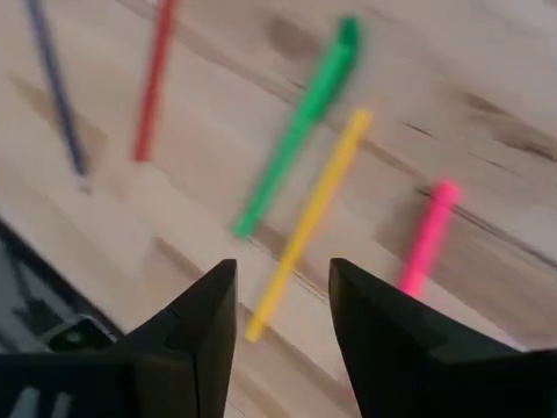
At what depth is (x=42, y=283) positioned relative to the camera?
1.015 ft

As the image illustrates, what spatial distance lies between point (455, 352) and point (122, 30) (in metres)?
0.268

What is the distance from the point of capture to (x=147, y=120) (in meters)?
0.250

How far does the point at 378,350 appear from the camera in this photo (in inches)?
2.98

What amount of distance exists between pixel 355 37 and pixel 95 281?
256mm

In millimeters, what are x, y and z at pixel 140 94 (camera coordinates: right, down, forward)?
(-93, -77, 249)

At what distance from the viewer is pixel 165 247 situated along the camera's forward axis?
264 millimetres

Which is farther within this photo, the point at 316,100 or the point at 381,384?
the point at 316,100

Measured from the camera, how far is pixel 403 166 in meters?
0.204

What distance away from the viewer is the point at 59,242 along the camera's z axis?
299 mm

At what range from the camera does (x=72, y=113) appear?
272mm

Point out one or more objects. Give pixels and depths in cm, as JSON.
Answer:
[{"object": "pink pen", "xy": [428, 239], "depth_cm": 20.1}, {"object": "yellow pen", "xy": [309, 221], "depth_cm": 22.3}]

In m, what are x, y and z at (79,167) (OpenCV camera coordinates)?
(-0.153, -0.032, 0.278)

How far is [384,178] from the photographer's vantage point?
0.208 metres

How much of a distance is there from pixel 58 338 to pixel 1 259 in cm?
12.7

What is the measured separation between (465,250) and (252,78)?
150mm

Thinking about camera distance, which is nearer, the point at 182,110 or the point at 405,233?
the point at 405,233

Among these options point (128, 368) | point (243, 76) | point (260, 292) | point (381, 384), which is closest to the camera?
point (128, 368)
